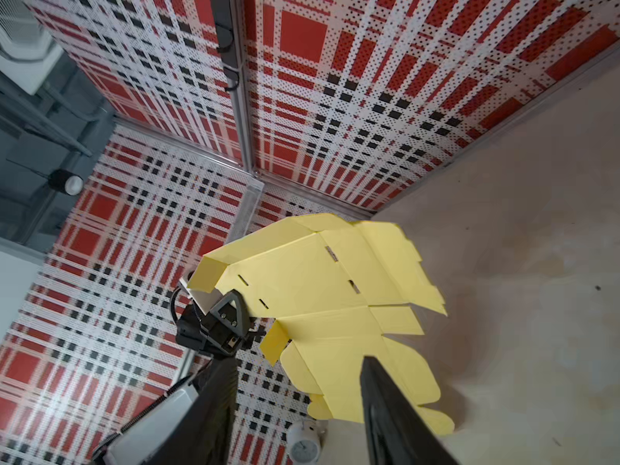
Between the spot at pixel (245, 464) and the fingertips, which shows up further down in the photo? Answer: the spot at pixel (245, 464)
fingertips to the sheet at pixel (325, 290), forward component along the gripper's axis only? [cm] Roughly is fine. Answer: 16 cm
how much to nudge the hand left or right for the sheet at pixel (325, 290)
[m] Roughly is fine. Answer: 0.03 m to the right
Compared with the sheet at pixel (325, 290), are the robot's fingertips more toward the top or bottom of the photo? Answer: bottom
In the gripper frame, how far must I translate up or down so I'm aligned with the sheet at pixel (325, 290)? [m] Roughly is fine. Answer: 0.10 m down
